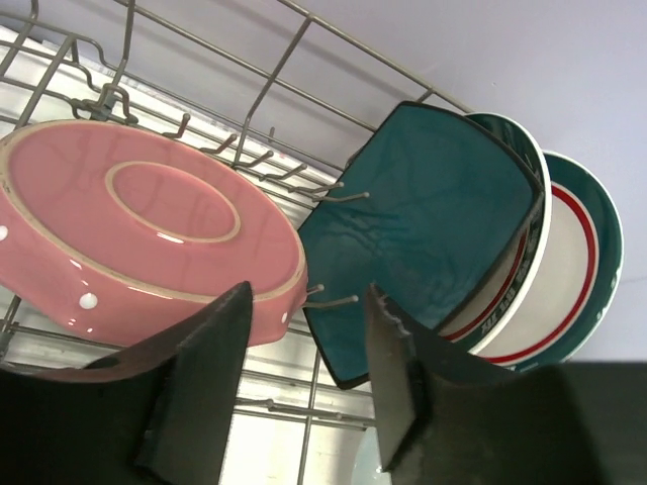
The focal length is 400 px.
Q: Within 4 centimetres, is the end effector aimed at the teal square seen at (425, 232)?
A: no
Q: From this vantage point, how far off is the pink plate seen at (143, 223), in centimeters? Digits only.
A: 19.6
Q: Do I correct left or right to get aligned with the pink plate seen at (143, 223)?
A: left
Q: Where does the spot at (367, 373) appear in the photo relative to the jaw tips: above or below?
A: below
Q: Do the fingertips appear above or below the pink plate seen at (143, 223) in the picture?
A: below
